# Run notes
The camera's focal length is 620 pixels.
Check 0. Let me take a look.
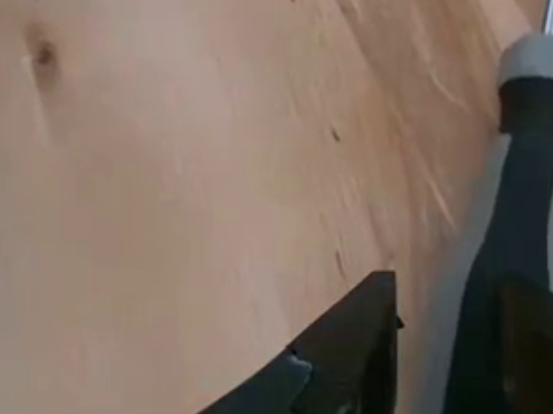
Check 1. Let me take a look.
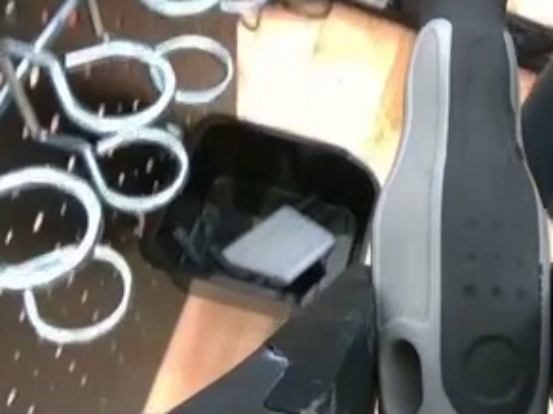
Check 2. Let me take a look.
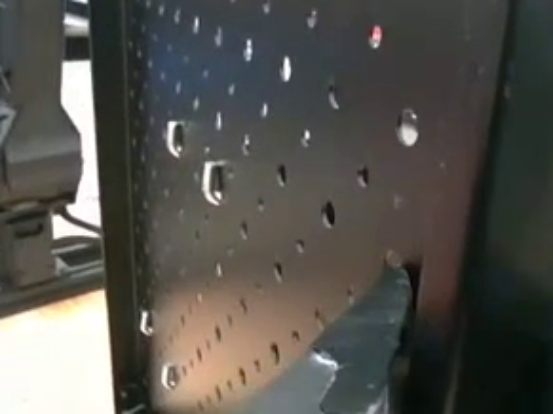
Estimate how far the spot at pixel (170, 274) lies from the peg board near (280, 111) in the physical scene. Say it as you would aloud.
twelve centimetres
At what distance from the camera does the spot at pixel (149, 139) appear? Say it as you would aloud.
twenty-four centimetres
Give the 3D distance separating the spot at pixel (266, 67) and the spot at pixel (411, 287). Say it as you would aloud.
seven centimetres
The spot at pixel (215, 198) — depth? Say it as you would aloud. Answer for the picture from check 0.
sixteen centimetres
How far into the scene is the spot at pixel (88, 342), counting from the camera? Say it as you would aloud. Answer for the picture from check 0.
sixteen centimetres
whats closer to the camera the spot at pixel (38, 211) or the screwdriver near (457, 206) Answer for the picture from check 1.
the screwdriver near (457, 206)
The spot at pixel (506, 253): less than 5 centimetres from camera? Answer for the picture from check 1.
no
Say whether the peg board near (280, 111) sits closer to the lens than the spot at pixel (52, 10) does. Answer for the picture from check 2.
yes
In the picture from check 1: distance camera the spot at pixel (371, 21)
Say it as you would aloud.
seventy-five centimetres
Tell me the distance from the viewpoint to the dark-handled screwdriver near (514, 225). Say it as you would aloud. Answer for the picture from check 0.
thirteen centimetres
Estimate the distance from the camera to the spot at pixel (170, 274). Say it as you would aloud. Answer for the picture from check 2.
twenty-four centimetres
